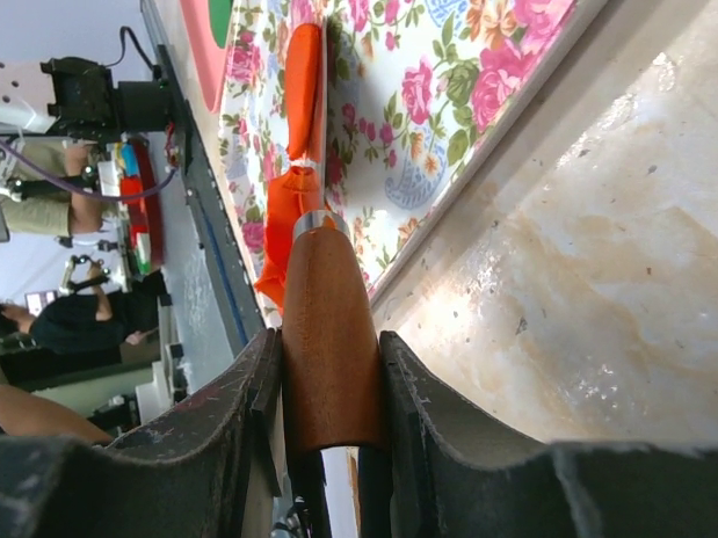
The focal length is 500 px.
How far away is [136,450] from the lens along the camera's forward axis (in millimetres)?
64

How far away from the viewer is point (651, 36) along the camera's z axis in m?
0.10

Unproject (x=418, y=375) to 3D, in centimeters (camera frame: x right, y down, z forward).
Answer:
(1.2, 2.2, 10.6)

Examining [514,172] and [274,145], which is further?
[274,145]

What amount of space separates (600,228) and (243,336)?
40.2cm

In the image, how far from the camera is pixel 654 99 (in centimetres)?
10.6

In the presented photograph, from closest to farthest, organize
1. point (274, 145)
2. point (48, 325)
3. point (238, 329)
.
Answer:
point (274, 145)
point (238, 329)
point (48, 325)

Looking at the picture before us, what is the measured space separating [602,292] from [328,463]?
0.254 feet

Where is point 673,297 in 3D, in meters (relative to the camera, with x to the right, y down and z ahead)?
(0.068, 0.006, 0.109)

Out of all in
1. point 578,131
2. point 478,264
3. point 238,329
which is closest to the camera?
point 578,131

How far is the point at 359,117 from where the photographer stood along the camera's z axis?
0.21 metres

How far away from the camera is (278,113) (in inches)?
11.91

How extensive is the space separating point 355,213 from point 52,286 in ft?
12.72

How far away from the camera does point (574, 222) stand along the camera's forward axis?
0.13 m

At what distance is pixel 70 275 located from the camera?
3089mm

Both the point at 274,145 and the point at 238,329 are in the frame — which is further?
the point at 238,329

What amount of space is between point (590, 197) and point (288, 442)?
9.3 centimetres

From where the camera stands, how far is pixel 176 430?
0.08 metres

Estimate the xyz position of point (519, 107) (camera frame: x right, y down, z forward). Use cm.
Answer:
(4.2, -4.3, 13.3)

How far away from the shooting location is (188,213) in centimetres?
65.8

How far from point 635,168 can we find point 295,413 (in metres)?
0.09

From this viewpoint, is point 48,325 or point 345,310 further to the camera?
point 48,325

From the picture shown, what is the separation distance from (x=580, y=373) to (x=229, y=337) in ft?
1.45
